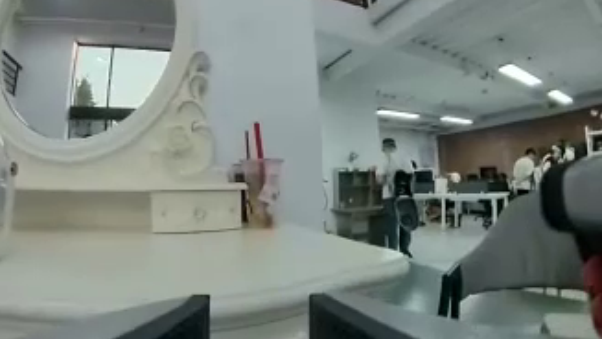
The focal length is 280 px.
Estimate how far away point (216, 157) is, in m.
0.672
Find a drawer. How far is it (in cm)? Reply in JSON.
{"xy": [179, 212], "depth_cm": 49.4}
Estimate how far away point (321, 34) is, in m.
2.842
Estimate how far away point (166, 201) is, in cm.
49.4
